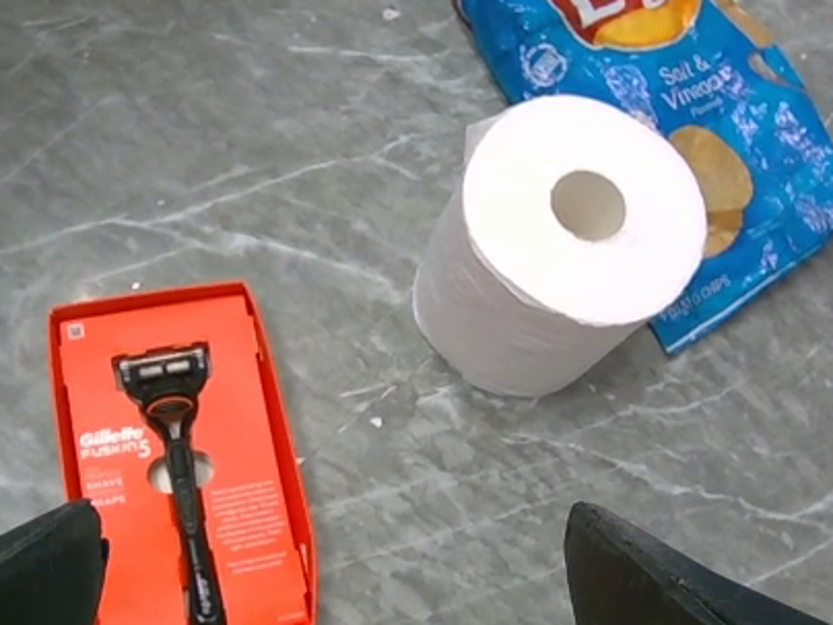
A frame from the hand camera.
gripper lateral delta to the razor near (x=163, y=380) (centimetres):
left 9.0
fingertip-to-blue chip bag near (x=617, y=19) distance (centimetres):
42.8
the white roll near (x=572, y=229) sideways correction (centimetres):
right 10.1
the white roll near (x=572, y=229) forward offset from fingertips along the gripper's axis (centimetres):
22.6
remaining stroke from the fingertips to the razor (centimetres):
18.2
